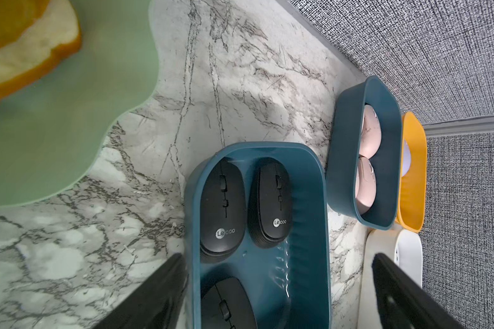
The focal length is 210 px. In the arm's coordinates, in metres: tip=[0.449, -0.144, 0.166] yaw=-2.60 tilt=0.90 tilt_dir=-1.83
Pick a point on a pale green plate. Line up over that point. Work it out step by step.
Pale green plate: pixel (33, 139)
Going straight down, the gripper lands at: (198, 225)
Gap right in the picture: about -0.091 m
Gap up in the picture: about 0.058 m
Picture right, in the arm's axes = (cos(yaw), sin(yaw)) = (cos(-2.60), sin(-2.60)) = (-0.857, -0.516)
Picture up, in the arm's axes = (-sin(yaw), cos(yaw)) = (0.516, -0.857)
Move = gap right * picture right + gap up * picture up = -0.091 * (-0.857, -0.516) + 0.058 * (0.516, -0.857) = (0.108, -0.003) m
Target = tip + move = (0.449, -0.144) + (0.108, -0.003) = (0.557, -0.147) m
Length of the move = sqrt(0.108^2 + (-0.003)^2) = 0.108 m
Lined up already (within 0.02 m)? 0.108 >= 0.02, so no
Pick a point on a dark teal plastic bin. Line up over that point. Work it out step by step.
Dark teal plastic bin: pixel (282, 274)
Going straight down, the gripper lands at: (198, 225)
Gap right in the picture: about 0.139 m
Gap up in the picture: about -0.092 m
Picture right, in the arm's axes = (cos(yaw), sin(yaw)) = (cos(-2.60), sin(-2.60)) = (-0.857, -0.516)
Picture up, in the arm's axes = (-sin(yaw), cos(yaw)) = (0.516, -0.857)
Move = gap right * picture right + gap up * picture up = 0.139 * (-0.857, -0.516) + (-0.092) * (0.516, -0.857) = (-0.167, 0.007) m
Target = tip + move = (0.449, -0.144) + (-0.167, 0.007) = (0.282, -0.137) m
Length of the move = sqrt((-0.167)^2 + 0.007^2) = 0.167 m
Lined up already (within 0.02 m)? 0.167 >= 0.02, so no
